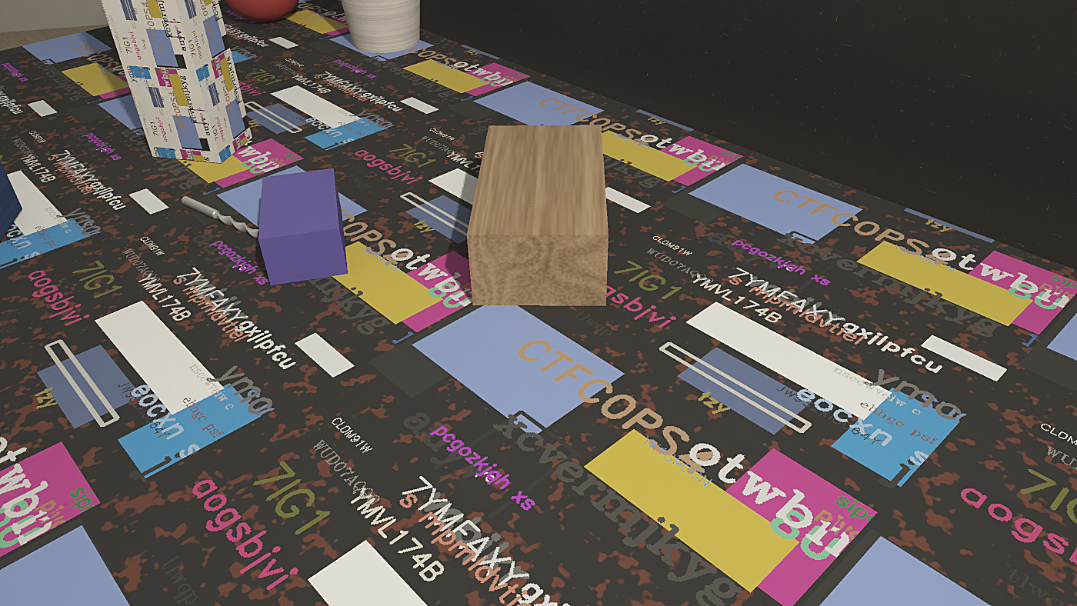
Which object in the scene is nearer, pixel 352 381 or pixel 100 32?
pixel 352 381

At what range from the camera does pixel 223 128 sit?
486mm

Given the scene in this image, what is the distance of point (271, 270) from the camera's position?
380 millimetres

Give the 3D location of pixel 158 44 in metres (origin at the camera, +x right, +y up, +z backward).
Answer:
(-0.211, 0.143, -0.450)

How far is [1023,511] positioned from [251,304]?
0.317m

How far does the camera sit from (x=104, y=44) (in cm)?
67.2

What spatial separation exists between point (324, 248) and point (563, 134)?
0.448ft

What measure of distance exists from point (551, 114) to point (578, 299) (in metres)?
0.212

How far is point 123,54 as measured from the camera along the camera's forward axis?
1.506ft

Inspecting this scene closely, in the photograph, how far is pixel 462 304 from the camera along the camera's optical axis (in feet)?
1.210

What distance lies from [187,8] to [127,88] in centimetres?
18.6

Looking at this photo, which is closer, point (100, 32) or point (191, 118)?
point (191, 118)

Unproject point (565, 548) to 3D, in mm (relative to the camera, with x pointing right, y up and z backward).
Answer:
(9, -79, -261)

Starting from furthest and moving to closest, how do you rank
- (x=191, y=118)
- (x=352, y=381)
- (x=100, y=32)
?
(x=100, y=32), (x=191, y=118), (x=352, y=381)

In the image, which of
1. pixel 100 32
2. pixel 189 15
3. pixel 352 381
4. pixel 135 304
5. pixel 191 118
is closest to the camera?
pixel 352 381

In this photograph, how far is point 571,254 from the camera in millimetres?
350

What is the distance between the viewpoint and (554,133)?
42.6cm

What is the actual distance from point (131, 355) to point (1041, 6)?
45.4 cm

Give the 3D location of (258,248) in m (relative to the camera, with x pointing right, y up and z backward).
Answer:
(-0.141, 0.027, -0.411)

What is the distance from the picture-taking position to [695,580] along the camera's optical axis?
9.86 inches

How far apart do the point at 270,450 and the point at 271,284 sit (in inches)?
4.32

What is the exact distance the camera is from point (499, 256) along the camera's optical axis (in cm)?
35.2
